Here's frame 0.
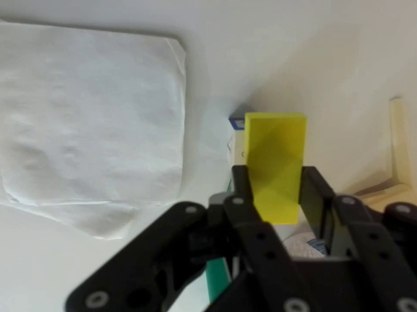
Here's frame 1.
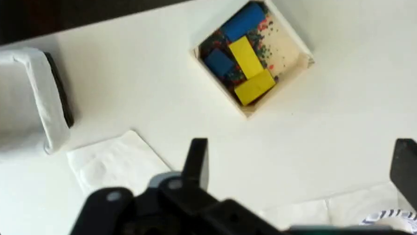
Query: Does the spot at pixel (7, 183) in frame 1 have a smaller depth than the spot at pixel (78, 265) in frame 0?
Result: no
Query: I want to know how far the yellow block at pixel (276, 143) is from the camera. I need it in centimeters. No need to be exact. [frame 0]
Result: 16
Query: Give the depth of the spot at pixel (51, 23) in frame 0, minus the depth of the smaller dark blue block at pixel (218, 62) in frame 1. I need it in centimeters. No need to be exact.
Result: -31
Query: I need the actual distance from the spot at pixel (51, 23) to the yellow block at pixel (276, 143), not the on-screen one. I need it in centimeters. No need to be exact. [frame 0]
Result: 16
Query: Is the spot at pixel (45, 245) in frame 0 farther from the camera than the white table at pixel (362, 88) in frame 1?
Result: no
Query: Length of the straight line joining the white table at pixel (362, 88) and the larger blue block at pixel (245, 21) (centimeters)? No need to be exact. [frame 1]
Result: 21
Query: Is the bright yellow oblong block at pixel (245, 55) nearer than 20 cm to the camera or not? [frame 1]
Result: no
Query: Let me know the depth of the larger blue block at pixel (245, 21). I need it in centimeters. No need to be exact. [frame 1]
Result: 48
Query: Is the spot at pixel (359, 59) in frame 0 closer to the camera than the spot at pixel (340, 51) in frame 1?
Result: yes
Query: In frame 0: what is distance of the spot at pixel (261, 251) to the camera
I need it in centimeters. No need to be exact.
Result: 9
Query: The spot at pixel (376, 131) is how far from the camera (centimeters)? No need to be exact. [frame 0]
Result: 25
